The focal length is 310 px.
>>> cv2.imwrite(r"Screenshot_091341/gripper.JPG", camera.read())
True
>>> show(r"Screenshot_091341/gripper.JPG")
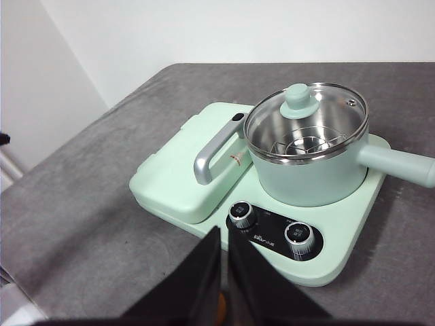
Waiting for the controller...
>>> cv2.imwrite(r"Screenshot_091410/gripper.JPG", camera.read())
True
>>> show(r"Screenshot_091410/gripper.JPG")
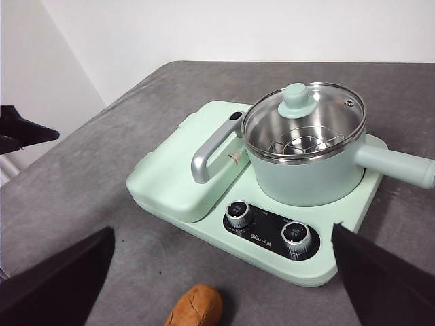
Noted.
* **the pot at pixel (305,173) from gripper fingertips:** 261 millimeters.
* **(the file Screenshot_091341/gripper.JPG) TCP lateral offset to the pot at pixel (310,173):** Right by 103 millimeters.
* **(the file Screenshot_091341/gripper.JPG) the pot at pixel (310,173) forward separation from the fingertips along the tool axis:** 231 millimeters.
